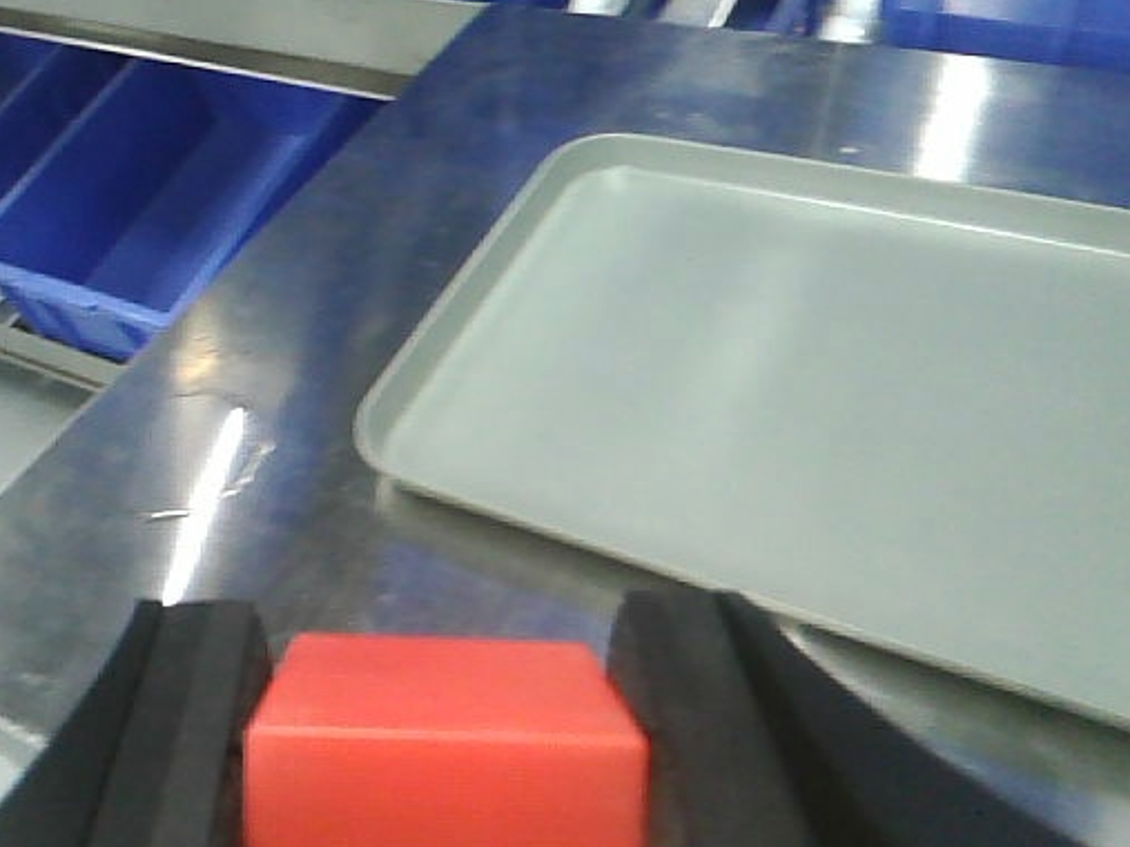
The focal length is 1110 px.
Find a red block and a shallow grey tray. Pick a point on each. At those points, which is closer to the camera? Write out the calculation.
Red block: at (444, 790), depth ≈ 9.2 cm
Shallow grey tray: at (834, 393), depth ≈ 41.8 cm
Comparison: 9.2 < 41.8
Closer to the camera: red block
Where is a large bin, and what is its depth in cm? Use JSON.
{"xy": [157, 186], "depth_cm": 125.5}
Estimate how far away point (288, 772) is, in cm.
9.0
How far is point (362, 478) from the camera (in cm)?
43.1
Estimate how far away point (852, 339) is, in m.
0.436
